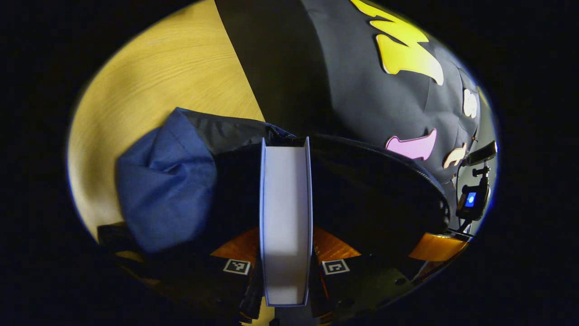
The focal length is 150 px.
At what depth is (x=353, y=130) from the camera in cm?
36.7

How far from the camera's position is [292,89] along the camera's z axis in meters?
0.290

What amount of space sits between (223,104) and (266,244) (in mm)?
219

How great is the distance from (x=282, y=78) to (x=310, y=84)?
0.220ft

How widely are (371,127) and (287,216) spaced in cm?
38.7

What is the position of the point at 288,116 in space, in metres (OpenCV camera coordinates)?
(-0.002, -0.146, 0.354)

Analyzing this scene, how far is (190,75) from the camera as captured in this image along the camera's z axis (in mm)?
108

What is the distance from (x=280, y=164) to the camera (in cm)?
11.4

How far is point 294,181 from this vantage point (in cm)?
11.0

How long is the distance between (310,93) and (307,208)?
297 mm

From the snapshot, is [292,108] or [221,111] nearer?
[221,111]

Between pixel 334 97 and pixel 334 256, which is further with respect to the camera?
pixel 334 97

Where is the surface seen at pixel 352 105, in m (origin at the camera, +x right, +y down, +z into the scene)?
(0.156, -0.171, 0.306)

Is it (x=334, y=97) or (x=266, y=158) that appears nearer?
(x=266, y=158)

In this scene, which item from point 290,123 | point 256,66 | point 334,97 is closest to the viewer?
point 256,66

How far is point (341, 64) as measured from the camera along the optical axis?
22.4 centimetres

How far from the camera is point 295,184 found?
109 millimetres

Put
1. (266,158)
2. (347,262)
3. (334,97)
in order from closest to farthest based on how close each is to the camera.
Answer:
1. (347,262)
2. (266,158)
3. (334,97)

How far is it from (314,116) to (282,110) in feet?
0.268

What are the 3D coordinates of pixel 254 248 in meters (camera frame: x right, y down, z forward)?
(-0.026, 0.070, 0.090)

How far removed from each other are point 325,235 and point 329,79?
0.324 m

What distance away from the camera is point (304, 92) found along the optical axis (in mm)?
293

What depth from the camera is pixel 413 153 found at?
417 millimetres
